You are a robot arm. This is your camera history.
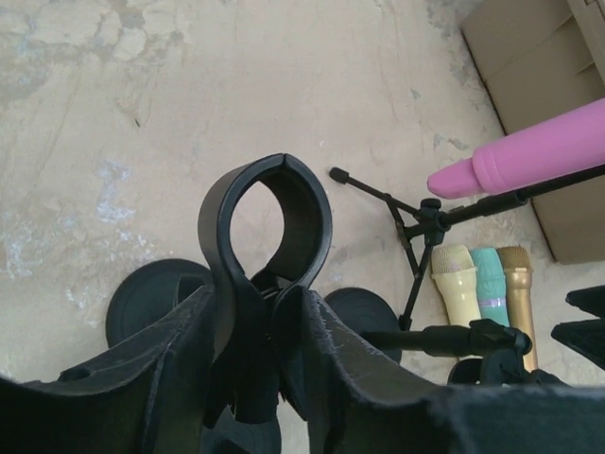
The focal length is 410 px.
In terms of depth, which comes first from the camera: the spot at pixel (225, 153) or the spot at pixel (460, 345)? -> The spot at pixel (460, 345).
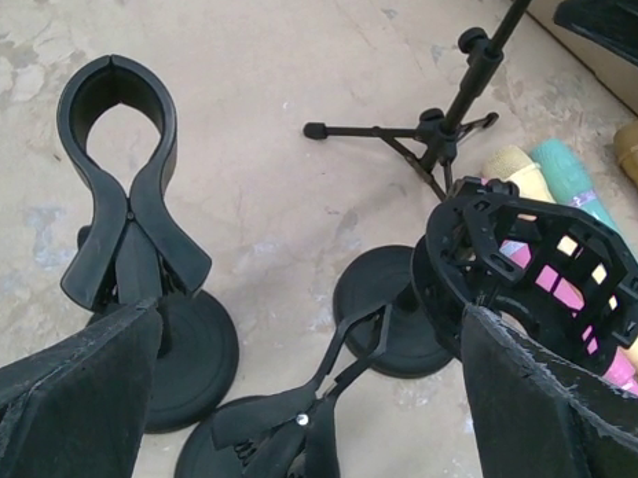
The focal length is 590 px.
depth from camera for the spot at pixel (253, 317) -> Around 17.9 inches.
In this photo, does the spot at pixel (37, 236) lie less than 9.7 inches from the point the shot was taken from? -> No.
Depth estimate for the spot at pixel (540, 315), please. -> Around 10.9 inches.
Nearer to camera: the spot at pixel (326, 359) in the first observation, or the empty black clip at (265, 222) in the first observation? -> The spot at pixel (326, 359) in the first observation.
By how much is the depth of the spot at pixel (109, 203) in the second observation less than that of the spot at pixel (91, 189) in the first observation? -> 4.9 inches.
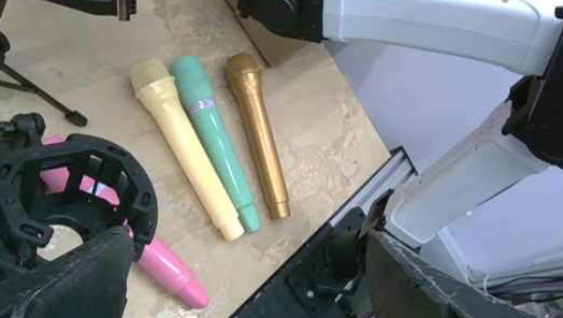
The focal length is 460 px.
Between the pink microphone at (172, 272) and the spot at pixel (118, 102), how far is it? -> Around 8.2 inches.
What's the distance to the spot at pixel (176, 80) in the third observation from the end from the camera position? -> Around 16.0 inches.
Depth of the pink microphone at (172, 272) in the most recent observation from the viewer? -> Around 18.6 inches.
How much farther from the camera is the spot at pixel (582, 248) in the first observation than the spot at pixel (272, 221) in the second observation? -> 3.4 inches.
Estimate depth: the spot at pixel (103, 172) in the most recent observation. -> Around 11.3 inches.
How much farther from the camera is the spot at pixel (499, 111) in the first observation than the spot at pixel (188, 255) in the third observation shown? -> 4.4 inches.
